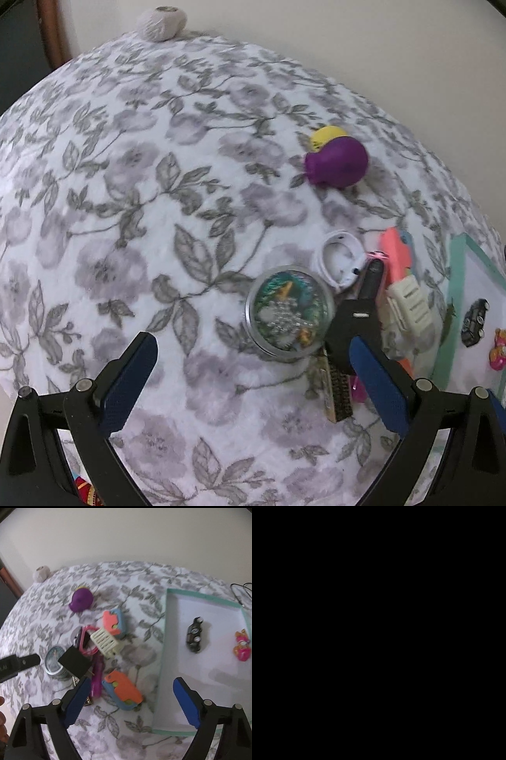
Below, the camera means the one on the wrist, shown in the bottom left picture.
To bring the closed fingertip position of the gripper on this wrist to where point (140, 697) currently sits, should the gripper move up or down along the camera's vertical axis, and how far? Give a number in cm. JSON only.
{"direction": "down", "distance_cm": 4.8}

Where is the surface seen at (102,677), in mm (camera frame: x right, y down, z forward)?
(-44, 80, 207)

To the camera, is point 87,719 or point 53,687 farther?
point 53,687

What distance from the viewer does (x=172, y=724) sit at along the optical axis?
5.59 inches

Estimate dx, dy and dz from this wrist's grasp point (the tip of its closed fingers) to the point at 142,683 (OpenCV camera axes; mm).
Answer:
(21, 37, 65)

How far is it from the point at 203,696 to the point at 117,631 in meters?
0.200

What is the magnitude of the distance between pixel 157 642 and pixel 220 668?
0.140m

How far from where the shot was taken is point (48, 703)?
0.191 metres

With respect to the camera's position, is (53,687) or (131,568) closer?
(53,687)

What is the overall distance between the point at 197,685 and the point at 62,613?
1.263ft

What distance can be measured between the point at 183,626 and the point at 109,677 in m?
0.175

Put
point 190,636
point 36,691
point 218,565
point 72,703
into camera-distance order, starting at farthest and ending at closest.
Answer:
point 218,565
point 36,691
point 190,636
point 72,703

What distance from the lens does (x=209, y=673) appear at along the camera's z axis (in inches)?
6.71

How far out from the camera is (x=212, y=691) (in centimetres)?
15.3

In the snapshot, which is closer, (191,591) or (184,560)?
(191,591)

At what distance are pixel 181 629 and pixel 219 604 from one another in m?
0.147

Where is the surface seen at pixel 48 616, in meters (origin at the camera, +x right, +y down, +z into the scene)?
(-0.256, -0.063, 0.334)

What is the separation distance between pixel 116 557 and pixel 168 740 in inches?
24.21

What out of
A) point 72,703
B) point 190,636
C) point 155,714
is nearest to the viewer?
point 72,703

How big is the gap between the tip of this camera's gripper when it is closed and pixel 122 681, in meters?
0.061

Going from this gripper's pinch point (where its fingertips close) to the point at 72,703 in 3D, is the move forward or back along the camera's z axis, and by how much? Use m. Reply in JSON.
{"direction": "back", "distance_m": 0.057}

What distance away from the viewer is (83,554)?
0.481 m

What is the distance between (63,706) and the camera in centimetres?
6.2

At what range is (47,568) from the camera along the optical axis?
509 mm

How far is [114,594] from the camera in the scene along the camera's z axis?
1.032ft

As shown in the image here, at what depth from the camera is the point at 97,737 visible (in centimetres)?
14.8

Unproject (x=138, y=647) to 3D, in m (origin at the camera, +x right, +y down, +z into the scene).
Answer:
(0.024, 0.025, 0.227)
